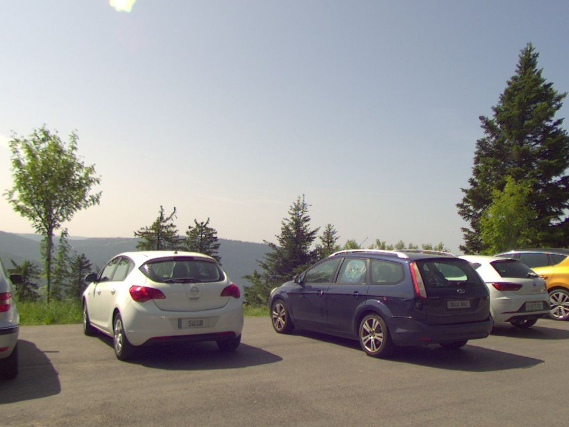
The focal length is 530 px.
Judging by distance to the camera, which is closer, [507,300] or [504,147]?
[507,300]

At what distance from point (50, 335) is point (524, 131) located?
23304 millimetres

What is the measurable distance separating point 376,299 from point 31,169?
959 cm

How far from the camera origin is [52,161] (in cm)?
1300

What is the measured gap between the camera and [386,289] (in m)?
7.52

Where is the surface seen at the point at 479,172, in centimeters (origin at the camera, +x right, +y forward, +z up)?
(965, 2692, 189)

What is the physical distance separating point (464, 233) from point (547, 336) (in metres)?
17.4

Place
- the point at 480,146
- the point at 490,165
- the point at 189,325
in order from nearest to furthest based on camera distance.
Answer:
1. the point at 189,325
2. the point at 490,165
3. the point at 480,146

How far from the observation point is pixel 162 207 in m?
70.8

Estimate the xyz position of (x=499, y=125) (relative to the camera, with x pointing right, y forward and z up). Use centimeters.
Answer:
(1100, 2800, 433)

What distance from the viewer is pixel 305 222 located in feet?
97.0

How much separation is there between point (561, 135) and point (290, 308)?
67.5ft

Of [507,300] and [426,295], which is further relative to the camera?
[507,300]

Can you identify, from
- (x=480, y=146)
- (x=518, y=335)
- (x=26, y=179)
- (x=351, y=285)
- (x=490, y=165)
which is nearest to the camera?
(x=351, y=285)

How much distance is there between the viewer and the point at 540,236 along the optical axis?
2401 cm

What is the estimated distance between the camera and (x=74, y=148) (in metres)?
13.2

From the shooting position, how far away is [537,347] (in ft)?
27.6

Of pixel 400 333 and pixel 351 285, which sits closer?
pixel 400 333

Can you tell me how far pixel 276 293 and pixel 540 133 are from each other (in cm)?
2178

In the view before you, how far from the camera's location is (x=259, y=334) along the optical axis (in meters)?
9.46

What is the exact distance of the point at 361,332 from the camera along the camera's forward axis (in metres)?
7.89

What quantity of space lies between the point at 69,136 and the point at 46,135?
143 centimetres

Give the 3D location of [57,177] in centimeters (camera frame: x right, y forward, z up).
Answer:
(-536, 1252, 80)
